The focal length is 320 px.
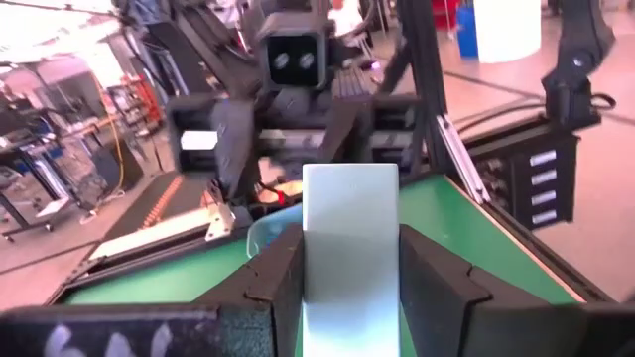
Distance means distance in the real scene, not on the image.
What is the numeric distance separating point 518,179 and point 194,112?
1.922 feet

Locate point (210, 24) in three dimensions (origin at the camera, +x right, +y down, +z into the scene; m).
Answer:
(-0.129, -0.185, 0.376)

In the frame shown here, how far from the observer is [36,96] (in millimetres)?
4007

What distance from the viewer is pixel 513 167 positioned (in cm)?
57.5

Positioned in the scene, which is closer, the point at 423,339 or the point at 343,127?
the point at 423,339

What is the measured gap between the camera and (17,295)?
8.615 feet

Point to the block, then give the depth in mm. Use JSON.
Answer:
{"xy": [349, 214], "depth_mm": 92}

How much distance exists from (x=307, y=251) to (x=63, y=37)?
5.46m

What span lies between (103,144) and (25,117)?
795 mm

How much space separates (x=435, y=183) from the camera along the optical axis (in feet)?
1.78

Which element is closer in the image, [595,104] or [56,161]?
[595,104]

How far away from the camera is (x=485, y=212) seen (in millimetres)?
443

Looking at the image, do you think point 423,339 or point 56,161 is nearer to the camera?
point 423,339

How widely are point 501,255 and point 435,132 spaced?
0.24m

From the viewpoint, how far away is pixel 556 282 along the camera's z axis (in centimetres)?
32.0

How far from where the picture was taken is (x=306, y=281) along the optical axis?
93 millimetres

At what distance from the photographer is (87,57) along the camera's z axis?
423.1 cm

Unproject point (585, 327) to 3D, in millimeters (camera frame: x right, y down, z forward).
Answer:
(31, 17, 37)
